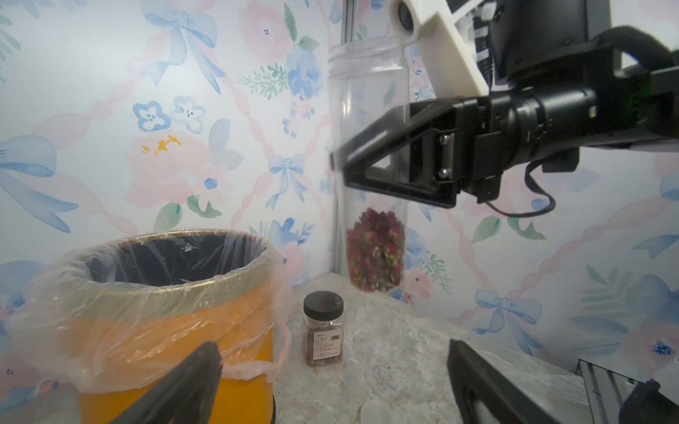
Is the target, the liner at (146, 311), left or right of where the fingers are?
left
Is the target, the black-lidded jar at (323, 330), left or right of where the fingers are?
left
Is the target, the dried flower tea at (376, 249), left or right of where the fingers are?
right
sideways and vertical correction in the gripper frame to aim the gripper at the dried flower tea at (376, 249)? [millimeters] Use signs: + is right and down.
(35, 24)
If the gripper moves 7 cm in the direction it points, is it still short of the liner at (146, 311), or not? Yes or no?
yes
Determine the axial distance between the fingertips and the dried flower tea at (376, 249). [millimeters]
101
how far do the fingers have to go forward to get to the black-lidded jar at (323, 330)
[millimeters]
263
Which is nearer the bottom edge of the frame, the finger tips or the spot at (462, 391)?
the spot at (462, 391)
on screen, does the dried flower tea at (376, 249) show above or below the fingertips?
above
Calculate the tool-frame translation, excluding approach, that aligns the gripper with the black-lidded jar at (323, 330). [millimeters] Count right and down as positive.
(-23, 316)
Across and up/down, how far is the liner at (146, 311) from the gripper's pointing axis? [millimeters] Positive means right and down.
(-165, 76)
